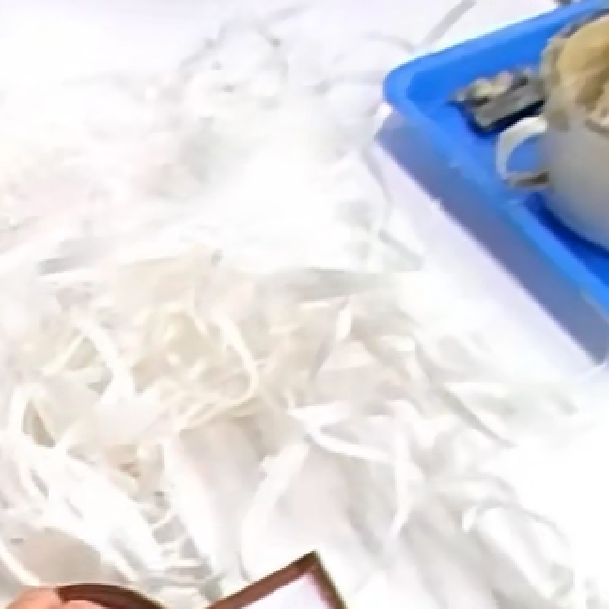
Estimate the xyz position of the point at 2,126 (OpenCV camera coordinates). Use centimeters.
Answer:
(-18.0, -10.6, 68.5)

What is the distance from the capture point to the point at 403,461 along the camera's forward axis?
55.4 cm

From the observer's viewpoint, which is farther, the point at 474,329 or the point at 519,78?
the point at 519,78

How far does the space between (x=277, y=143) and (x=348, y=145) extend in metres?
0.05

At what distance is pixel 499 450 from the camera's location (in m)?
0.55

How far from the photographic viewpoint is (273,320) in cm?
57.4

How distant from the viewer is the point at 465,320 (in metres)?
0.58

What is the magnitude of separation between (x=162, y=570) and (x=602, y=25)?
0.42 metres

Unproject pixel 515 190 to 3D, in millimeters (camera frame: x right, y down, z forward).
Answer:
(125, -67, 695)

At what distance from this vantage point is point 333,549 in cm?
55.1

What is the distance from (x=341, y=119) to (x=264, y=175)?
4.74 inches

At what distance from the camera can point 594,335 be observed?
26.36 inches

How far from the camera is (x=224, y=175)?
635 millimetres

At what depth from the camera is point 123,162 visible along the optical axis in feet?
2.17

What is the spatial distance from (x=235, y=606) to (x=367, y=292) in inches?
6.08

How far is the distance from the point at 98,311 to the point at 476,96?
329mm

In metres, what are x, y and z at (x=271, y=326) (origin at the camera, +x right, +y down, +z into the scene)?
(-0.017, 0.011, 0.576)

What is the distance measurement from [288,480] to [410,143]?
0.960 ft

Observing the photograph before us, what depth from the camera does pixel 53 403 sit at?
22.02 inches
